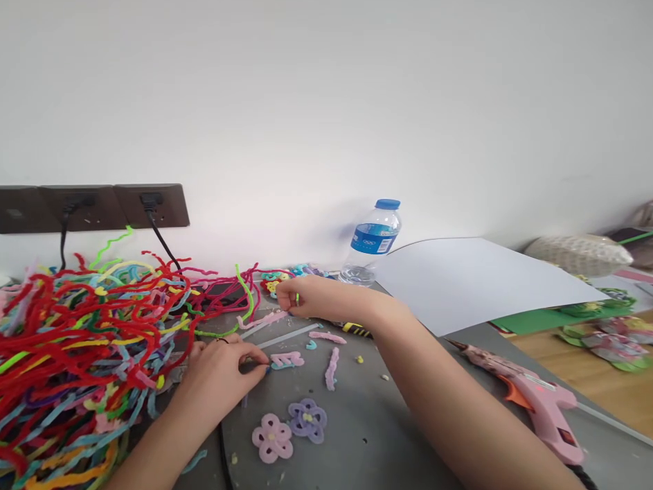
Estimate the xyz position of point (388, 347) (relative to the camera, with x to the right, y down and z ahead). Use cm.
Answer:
(4.9, 11.7, 21.4)

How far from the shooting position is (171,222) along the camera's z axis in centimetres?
26.5

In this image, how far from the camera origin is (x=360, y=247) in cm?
40.6

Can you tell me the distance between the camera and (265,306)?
37.0cm

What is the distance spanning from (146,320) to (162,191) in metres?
0.207

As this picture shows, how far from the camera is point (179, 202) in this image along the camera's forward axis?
24.9 centimetres

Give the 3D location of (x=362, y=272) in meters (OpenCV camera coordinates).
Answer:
(0.067, 0.076, 0.507)

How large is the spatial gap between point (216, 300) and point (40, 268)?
246mm

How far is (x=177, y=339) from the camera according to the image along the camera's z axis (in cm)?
25.3

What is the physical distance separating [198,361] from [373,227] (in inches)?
13.67

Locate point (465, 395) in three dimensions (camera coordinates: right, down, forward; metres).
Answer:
(0.101, 0.156, 0.214)

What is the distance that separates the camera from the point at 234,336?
0.875ft

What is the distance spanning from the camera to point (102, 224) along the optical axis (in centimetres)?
21.9

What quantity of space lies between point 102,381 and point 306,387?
0.224m

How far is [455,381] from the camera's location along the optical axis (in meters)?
0.213

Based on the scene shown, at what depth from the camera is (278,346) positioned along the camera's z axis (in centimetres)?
30.6
